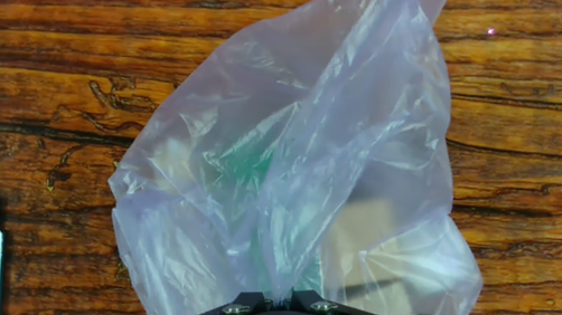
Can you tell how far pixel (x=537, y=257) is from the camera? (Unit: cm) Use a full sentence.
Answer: The picture puts pixel (x=537, y=257) at a depth of 42 centimetres.
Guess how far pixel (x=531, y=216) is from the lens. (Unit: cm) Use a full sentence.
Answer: Pixel (x=531, y=216) appears at a camera distance of 42 centimetres.
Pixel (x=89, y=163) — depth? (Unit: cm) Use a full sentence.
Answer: Pixel (x=89, y=163) has a depth from the camera of 45 centimetres.
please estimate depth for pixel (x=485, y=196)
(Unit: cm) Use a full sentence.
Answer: Looking through the camera, pixel (x=485, y=196) is about 42 centimetres away.
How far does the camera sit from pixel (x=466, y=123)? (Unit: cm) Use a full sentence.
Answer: In camera coordinates, pixel (x=466, y=123) has a depth of 43 centimetres.
